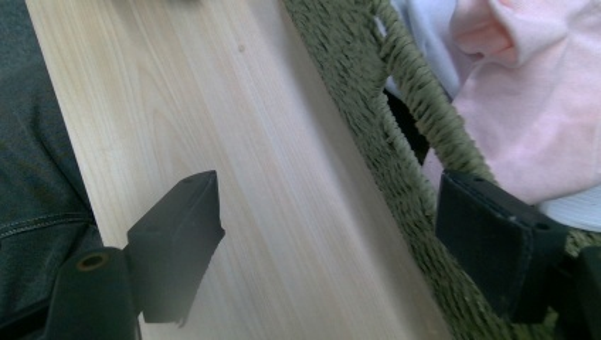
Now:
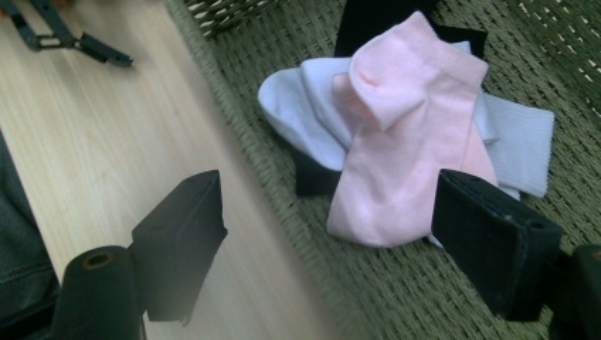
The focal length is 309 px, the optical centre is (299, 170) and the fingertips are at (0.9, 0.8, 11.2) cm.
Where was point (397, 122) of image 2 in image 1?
[531, 59]
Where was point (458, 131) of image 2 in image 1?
[597, 78]
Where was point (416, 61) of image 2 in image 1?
out of view
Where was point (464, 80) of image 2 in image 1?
out of view
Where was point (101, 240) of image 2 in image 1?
[146, 184]
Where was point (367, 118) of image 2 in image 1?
[498, 49]
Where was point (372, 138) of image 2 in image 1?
[487, 81]
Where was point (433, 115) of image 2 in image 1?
[569, 57]
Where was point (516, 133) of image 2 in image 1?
out of view
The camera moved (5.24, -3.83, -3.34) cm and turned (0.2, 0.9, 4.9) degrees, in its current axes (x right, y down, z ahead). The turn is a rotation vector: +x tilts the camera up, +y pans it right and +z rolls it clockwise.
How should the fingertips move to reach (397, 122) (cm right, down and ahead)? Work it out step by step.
Same point in image 1: (531, 59)
Lens distortion: small
With the camera's turn undone = (531, 59) rotated by (-0.2, -0.9, -4.9) degrees = (513, 43)
Shift in x = 513 − 397 = 116 px
Pixels from centre = 513 − 299 = 214 px
Depth = (focal length × move right − pixels from centre × move ahead) ÷ shift = (309 × 5.24 − 214 × (-3.34)) ÷ 116 = (1619.16 − (-714.76)) ÷ 116 = 2333.92 ÷ 116 = 20.1 cm
Right of the camera = (x − centre x) × depth ÷ focal length = (397 − 299) × 20.1 ÷ 309 = 6.4 cm
Down from the camera = (y − centre y) × depth ÷ focal length = (122 − 170) × 20.1 ÷ 309 = -3.1 cm
From the fingertips = (right, down, depth) − fingertips = (6.4, -3.1, 20.1) − (0.9, 0.8, 11.2) = (5.5, -3.9, 8.9) cm
Between the fingers? no
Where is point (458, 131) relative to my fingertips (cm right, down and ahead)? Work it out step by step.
Same point in image 1: (597, 78)
Lens distortion: small
With the camera's turn undone = (597, 78) rotated by (-0.2, -0.9, -4.9) degrees = (579, 56)
Shift in x = 579 − 458 = 121 px
Pixels from centre = 579 − 299 = 280 px
Depth = (focal length × move right − pixels from centre × move ahead) ÷ shift = (309 × 5.24 − 280 × (-3.34)) ÷ 121 = (1619.16 − (-935.2)) ÷ 121 = 2554.36 ÷ 121 = 21.1 cm
Right of the camera = (x − centre x) × depth ÷ focal length = (458 − 299) × 21.1 ÷ 309 = 10.9 cm
Down from the camera = (y − centre y) × depth ÷ focal length = (131 − 170) × 21.1 ÷ 309 = -2.7 cm
From the fingertips = (right, down, depth) − fingertips = (10.9, -2.7, 21.1) − (0.9, 0.8, 11.2) = (10.0, -3.5, 9.9) cm
Between the fingers? no
